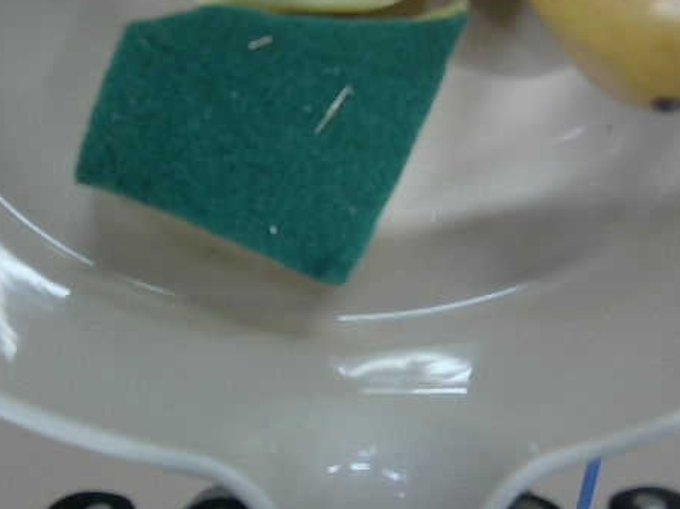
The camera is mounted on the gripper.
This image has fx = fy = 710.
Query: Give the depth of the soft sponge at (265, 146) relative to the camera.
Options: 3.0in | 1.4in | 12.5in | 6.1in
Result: 6.1in
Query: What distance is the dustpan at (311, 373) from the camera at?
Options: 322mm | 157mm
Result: 157mm
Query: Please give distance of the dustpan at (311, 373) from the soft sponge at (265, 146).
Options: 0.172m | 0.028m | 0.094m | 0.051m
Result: 0.051m
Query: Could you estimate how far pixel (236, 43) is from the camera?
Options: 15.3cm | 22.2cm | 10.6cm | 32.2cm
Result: 15.3cm
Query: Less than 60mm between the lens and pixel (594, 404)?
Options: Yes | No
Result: No
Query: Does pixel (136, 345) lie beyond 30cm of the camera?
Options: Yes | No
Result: No
